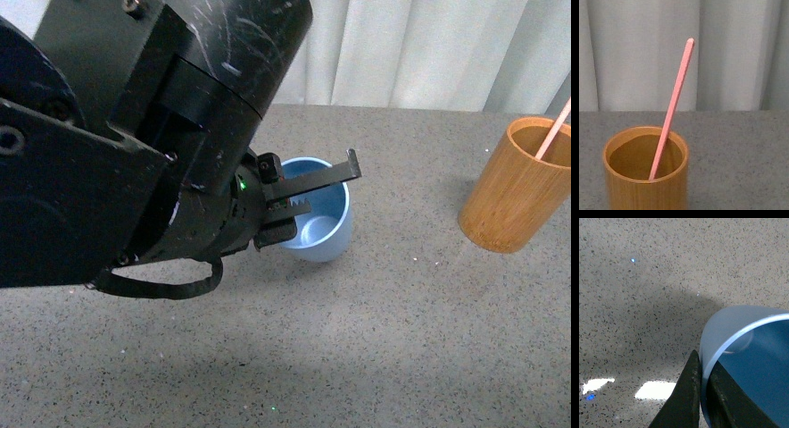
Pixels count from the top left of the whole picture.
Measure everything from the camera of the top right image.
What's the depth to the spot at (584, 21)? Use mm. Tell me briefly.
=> Relative to the camera, the spot at (584, 21) sits at a depth of 549 millimeters.
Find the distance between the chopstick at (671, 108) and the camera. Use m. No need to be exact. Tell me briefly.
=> The distance from the camera to the chopstick at (671, 108) is 0.37 meters.
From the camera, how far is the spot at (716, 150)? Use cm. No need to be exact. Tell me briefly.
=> In camera coordinates, the spot at (716, 150) has a depth of 56 centimeters.
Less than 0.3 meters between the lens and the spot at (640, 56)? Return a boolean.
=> False
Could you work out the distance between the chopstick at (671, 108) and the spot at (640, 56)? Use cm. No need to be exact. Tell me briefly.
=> Straight-line distance, the chopstick at (671, 108) to the spot at (640, 56): 25 centimeters.
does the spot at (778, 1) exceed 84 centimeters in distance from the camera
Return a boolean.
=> False
